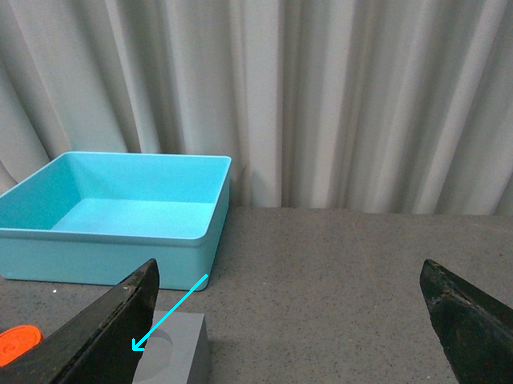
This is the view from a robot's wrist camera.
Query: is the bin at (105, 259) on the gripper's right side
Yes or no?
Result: no
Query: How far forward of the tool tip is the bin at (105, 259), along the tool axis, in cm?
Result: ~23.7 centimetres
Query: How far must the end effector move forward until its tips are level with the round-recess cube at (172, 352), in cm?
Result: ~9.8 centimetres
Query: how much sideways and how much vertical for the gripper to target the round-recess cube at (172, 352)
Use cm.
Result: left: 8.3 centimetres, then down: 19.2 centimetres
